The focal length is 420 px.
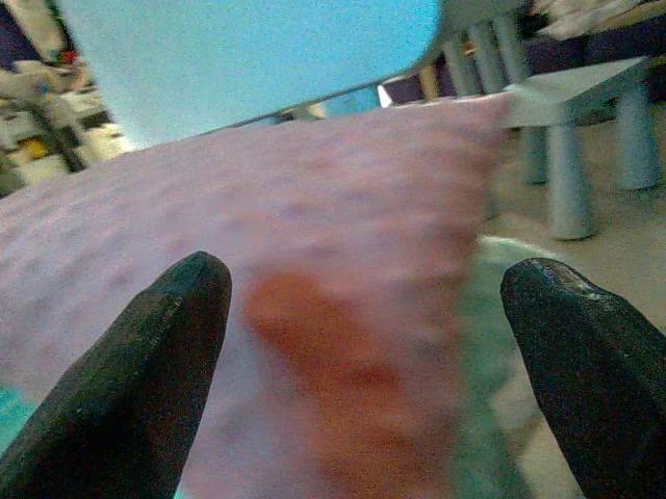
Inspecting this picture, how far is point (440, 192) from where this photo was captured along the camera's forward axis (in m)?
0.155

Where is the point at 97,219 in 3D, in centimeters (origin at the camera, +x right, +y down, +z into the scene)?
(-10.7, -1.3, 19.2)

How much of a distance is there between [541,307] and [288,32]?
26.9cm

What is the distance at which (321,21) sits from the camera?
0.907ft

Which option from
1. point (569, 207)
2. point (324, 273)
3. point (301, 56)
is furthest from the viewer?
point (569, 207)

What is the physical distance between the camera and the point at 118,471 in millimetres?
60

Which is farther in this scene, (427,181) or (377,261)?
(427,181)

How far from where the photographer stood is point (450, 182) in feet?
0.538

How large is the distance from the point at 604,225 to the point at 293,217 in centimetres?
94.3

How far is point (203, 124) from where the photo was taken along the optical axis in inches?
14.33

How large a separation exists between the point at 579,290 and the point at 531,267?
0.016m

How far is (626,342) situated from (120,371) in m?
0.076

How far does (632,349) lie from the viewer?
0.207ft

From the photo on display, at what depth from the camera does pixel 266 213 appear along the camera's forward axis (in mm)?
152

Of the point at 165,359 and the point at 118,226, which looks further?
the point at 118,226

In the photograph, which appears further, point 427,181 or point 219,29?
point 219,29

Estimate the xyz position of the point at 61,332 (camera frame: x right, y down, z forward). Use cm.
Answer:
(-9.4, 2.9, 14.7)

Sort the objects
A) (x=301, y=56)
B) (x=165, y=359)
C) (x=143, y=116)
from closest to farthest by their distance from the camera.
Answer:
(x=165, y=359), (x=301, y=56), (x=143, y=116)

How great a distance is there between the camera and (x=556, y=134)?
82.2 centimetres

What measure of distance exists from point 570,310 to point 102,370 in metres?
0.077

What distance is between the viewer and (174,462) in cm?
7.4

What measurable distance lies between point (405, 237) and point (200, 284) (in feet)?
0.224

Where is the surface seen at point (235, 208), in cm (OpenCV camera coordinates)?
(-3.6, -1.5, 15.9)
